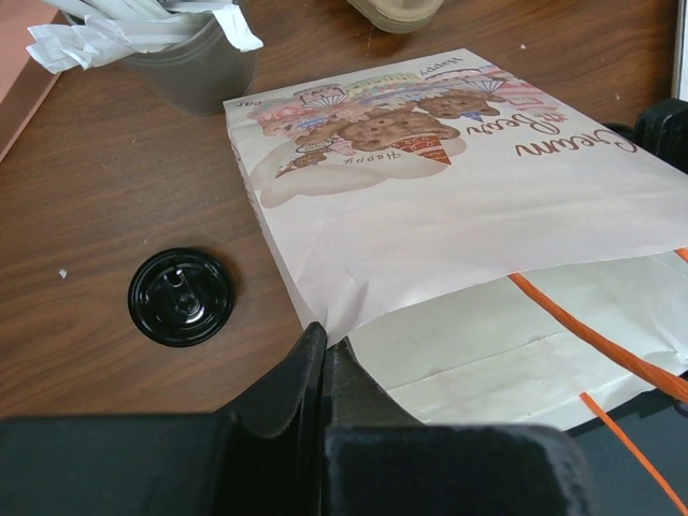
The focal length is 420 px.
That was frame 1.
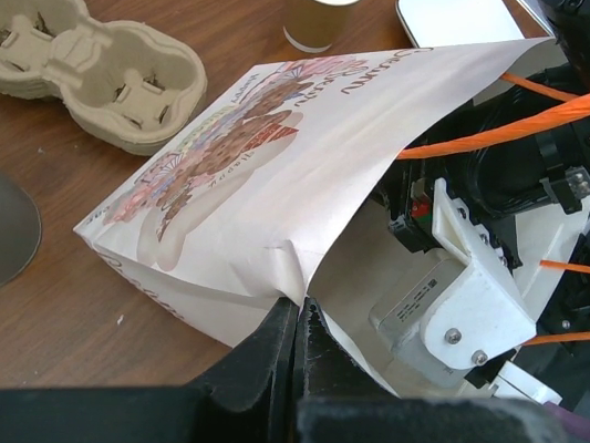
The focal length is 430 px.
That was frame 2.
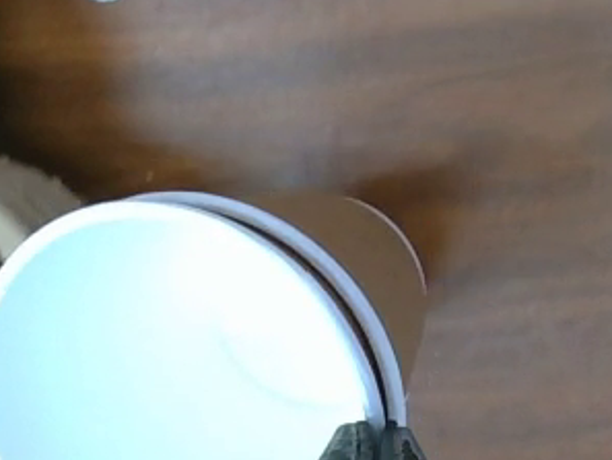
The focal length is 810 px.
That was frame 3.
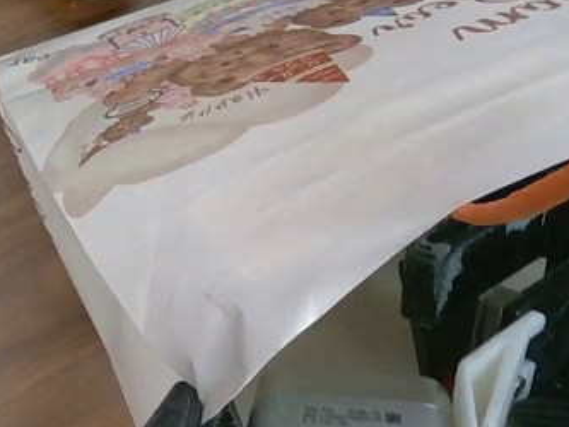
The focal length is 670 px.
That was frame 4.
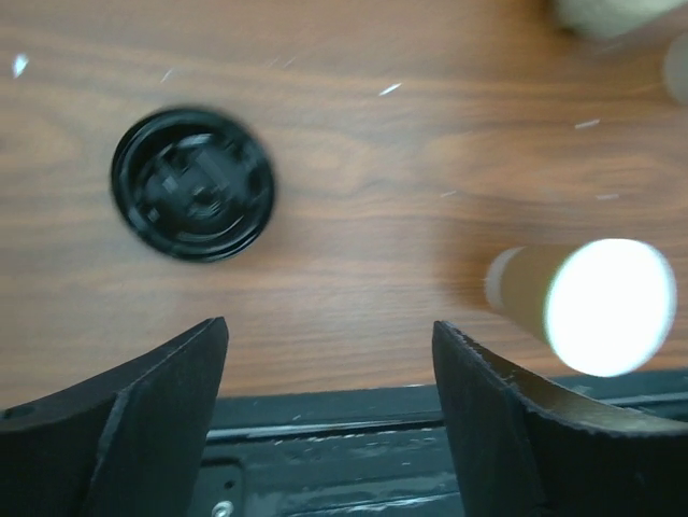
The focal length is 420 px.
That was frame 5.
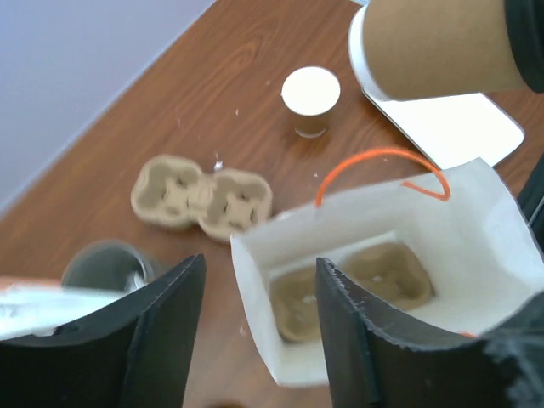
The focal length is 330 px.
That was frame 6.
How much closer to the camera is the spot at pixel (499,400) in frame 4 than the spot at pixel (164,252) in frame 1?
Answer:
22.4 cm
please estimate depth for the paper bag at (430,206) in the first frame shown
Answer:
17.3 cm
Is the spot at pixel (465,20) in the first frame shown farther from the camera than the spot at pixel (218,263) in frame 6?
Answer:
no
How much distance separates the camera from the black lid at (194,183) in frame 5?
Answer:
25.9 cm
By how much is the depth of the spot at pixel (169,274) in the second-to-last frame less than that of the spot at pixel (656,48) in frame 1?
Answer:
16.4 cm
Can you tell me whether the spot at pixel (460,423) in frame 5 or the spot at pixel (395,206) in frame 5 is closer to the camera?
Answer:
the spot at pixel (460,423) in frame 5
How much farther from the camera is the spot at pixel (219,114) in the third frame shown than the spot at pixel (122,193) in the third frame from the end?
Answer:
11.1 cm
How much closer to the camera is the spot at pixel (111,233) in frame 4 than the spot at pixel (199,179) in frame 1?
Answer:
23.8 cm
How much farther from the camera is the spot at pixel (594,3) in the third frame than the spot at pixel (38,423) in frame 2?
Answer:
20.4 cm
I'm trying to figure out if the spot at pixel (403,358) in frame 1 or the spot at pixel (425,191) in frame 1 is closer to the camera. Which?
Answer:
the spot at pixel (425,191) in frame 1
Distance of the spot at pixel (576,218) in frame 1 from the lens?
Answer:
15.9 cm
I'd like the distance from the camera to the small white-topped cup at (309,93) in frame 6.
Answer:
51.1 cm
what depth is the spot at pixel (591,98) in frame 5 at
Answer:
34.5 cm
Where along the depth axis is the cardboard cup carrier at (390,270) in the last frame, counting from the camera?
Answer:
50.4 cm
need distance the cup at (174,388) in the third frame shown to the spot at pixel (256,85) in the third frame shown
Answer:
11.9 cm
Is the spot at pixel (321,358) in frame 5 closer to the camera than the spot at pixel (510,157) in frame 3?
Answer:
no
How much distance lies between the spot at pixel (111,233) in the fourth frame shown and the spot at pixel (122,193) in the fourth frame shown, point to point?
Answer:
1.4 cm
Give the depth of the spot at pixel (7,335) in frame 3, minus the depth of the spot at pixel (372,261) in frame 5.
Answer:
-15.0 cm
